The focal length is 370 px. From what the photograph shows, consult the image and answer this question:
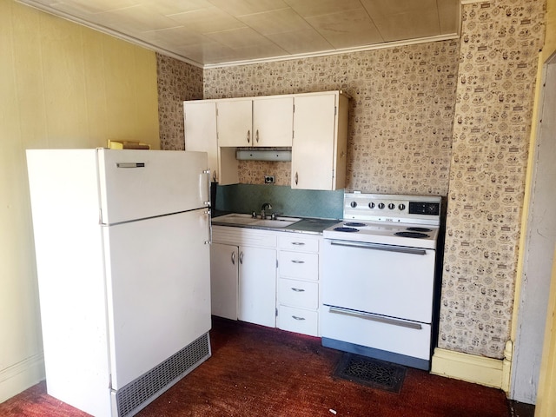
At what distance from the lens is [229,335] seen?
2.99 m

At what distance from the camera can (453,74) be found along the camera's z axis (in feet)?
9.15

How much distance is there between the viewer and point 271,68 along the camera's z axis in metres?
3.38

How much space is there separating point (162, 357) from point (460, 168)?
215 centimetres

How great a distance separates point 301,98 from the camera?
117 inches

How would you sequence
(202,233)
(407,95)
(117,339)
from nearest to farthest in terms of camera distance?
(117,339) → (202,233) → (407,95)

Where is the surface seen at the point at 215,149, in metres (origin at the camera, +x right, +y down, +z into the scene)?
(-0.57, -0.53, 3.36)

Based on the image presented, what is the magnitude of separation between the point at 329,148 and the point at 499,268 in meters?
1.42

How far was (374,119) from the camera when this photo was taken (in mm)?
3070

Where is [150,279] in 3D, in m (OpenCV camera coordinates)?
(-0.73, 0.41, 2.14)

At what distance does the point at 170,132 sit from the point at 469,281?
2631 millimetres

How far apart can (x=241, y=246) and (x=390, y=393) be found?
1.51m

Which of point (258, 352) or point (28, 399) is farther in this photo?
point (258, 352)

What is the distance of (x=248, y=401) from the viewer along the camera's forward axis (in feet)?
7.17

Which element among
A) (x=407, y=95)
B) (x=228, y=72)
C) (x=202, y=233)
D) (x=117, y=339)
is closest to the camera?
(x=117, y=339)

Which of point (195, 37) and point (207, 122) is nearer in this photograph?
point (195, 37)

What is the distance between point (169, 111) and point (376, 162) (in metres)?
1.84

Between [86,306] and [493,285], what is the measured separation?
236 cm

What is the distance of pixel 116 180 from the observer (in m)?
1.88

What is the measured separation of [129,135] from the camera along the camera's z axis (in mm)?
2869

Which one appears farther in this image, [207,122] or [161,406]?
[207,122]

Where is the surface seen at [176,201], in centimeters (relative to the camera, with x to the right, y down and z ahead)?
(-61, -4, 226)

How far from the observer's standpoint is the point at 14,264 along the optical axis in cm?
220
